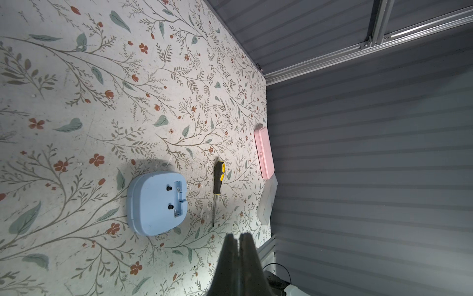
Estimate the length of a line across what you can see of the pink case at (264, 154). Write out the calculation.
Real span ≈ 19.7 cm
Endpoints: (260, 128), (269, 178)
Apparent span = √((269 - 260)² + (178 - 128)²) = 51 px
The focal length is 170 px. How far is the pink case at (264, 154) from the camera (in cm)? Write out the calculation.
Depth = focal length · real span / apparent span = 170 · 19.7 / 51 = 65.7 cm
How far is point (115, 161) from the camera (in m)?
0.247
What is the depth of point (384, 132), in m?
0.592
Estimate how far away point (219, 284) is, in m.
0.061
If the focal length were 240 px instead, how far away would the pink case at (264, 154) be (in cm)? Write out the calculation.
Depth = focal length · real span / apparent span = 240 · 19.7 / 51 = 92.7 cm
